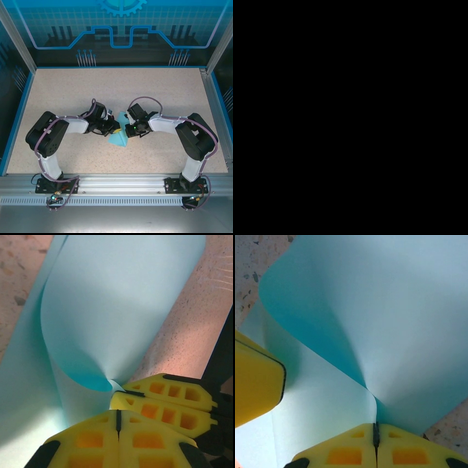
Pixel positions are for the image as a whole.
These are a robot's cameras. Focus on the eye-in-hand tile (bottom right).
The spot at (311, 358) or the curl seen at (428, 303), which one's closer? the curl seen at (428, 303)
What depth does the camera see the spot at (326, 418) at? approximately 102 millimetres
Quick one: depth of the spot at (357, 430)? approximately 82 millimetres
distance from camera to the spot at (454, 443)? approximately 80 millimetres
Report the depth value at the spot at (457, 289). approximately 74 millimetres
